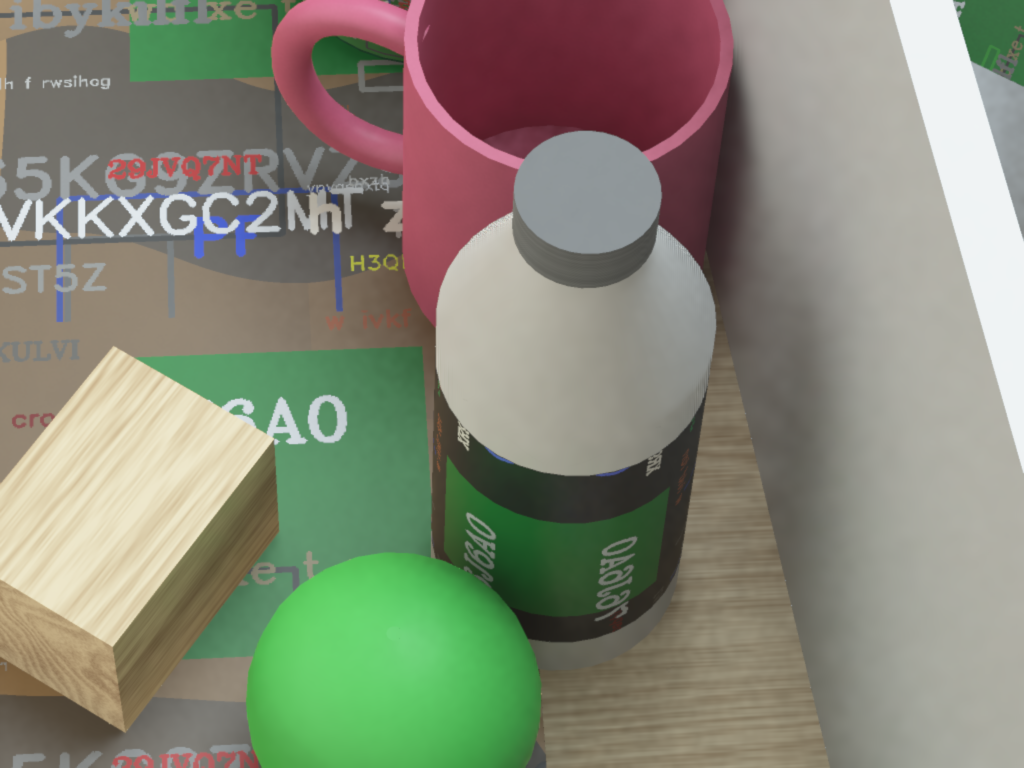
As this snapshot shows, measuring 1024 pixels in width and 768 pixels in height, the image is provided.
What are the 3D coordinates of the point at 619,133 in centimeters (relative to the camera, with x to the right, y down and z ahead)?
(2.8, -6.5, 90.1)

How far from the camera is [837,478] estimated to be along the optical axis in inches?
30.19

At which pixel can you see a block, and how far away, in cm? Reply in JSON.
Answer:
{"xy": [128, 535], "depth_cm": 79.4}

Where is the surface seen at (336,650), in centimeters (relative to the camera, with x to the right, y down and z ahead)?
(-3.8, 5.8, 76.0)

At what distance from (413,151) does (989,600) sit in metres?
0.235

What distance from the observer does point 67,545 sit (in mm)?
792

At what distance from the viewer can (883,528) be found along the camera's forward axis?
2.385 ft

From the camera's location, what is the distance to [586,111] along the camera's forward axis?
89.8cm

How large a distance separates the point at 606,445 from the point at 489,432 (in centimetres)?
2.6

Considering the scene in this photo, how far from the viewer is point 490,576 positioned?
799 mm

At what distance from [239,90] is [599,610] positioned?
0.192 metres

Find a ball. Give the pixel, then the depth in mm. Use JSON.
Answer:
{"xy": [393, 672], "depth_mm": 756}

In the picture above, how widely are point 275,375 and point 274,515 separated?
0.047 m

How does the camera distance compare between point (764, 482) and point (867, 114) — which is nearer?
point (867, 114)

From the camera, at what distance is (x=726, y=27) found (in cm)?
81.7

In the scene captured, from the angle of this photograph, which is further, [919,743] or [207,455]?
[207,455]

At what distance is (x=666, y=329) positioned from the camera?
2.399 feet

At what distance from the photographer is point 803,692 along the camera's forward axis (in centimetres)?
82.9
